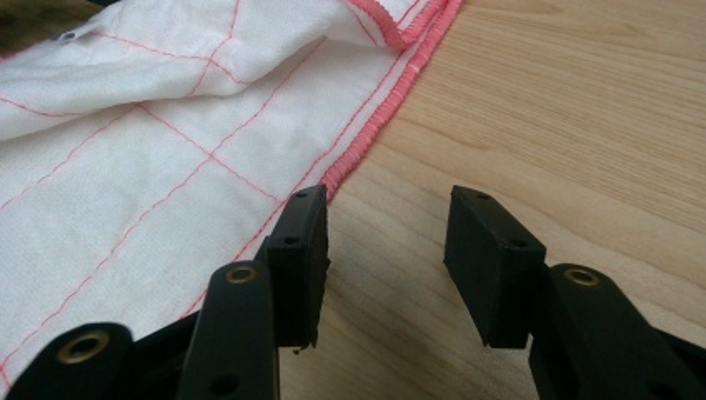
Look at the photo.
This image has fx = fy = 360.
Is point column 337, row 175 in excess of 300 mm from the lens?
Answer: no
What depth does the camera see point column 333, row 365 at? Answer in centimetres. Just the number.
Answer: 10.1
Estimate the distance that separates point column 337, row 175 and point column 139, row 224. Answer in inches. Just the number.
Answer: 2.8
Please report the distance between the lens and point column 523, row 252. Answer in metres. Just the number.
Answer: 0.068
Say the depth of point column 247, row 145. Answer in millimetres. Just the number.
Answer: 138
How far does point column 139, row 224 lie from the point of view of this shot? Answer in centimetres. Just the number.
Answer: 12.4
